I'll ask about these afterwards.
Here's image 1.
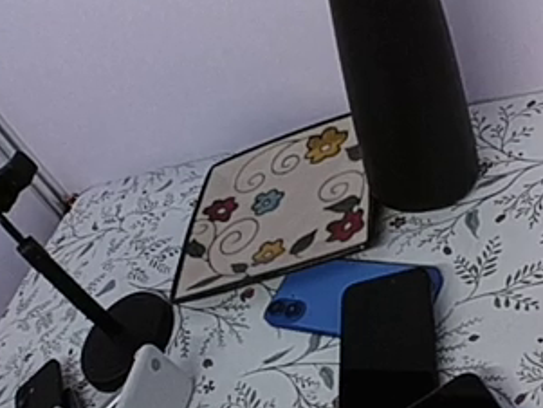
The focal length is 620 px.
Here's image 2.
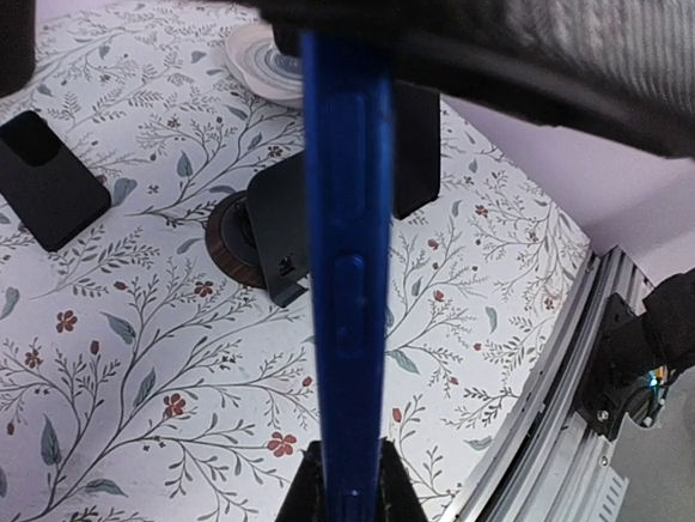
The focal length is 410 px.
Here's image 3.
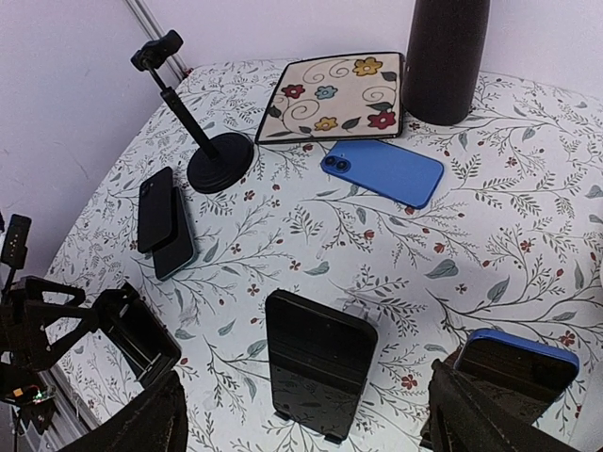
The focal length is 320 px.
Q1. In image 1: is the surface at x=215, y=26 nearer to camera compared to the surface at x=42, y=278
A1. yes

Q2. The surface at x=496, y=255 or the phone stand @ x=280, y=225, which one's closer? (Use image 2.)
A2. phone stand @ x=280, y=225

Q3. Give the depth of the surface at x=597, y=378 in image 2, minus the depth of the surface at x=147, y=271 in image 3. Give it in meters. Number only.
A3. -0.058

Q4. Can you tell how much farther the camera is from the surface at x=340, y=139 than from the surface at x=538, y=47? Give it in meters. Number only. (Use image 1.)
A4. 0.119

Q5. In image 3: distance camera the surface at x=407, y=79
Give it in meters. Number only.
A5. 0.364

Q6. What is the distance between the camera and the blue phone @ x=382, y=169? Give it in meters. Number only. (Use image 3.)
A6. 0.373

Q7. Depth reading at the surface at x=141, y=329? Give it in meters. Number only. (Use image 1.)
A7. 0.575

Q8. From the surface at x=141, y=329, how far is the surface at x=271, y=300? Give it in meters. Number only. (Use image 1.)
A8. 0.137

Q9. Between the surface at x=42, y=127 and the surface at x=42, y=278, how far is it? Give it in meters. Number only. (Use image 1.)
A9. 0.225

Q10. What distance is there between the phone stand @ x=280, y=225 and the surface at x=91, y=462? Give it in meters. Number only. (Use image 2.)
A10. 0.199

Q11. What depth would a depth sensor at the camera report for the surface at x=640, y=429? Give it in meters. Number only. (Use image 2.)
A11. 0.351

